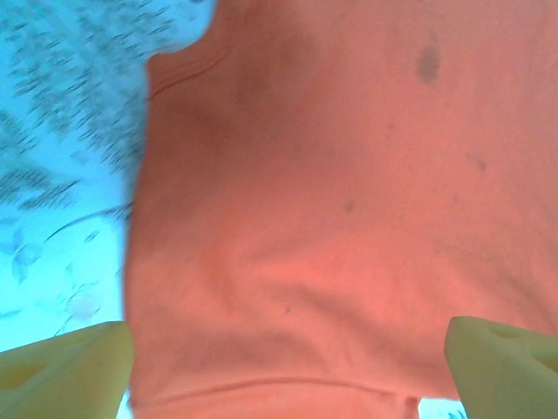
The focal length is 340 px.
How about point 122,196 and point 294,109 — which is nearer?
point 122,196

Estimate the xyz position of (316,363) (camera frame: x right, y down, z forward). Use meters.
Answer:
(0.021, 0.091, 0.200)

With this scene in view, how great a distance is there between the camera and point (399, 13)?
21.7cm

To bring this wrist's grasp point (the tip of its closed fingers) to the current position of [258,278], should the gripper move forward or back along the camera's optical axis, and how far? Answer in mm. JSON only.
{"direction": "forward", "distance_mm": 88}

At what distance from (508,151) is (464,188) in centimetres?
6.1

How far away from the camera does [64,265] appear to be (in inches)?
5.63

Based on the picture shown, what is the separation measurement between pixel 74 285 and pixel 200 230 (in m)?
0.059

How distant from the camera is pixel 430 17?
9.00 inches

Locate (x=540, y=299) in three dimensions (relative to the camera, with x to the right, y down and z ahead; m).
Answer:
(0.232, 0.080, 0.301)

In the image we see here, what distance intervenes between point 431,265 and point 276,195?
0.130 metres

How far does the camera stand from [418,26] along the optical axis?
22.4 cm

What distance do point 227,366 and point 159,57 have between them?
0.156m

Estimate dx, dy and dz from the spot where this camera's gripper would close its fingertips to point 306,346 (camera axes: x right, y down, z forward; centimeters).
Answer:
(1.2, 4.5, 10.3)

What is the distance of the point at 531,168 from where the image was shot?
286mm

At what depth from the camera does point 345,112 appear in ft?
0.662

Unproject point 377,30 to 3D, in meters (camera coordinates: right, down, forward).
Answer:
(0.059, -0.111, 0.210)

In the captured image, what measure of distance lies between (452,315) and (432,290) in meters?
0.031

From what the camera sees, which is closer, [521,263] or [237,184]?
[237,184]

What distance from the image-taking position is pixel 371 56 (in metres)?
0.208

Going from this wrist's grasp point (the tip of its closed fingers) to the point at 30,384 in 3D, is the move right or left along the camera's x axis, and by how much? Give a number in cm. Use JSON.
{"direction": "left", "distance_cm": 4.9}

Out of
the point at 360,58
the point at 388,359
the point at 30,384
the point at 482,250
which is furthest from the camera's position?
the point at 482,250

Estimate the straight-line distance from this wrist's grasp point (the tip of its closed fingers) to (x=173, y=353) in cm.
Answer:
9.6

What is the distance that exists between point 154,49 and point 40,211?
87mm

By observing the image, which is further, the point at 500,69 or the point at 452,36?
the point at 500,69

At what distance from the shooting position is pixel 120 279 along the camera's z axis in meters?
0.153

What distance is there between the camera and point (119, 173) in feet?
0.494

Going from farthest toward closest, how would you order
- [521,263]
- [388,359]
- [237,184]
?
1. [521,263]
2. [388,359]
3. [237,184]
